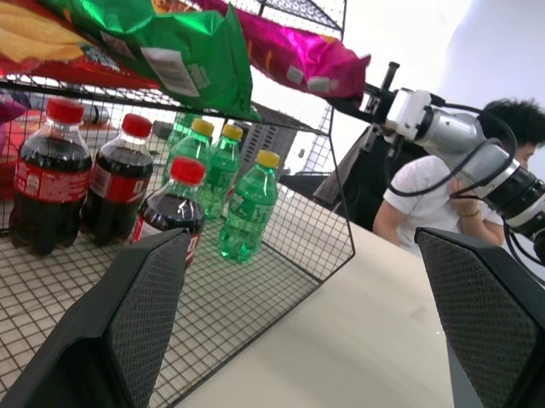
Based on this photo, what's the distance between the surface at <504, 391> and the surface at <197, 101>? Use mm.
~209 millimeters
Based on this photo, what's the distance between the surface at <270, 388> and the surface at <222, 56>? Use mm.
~270 millimeters
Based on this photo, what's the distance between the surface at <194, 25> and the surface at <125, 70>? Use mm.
~42 millimeters
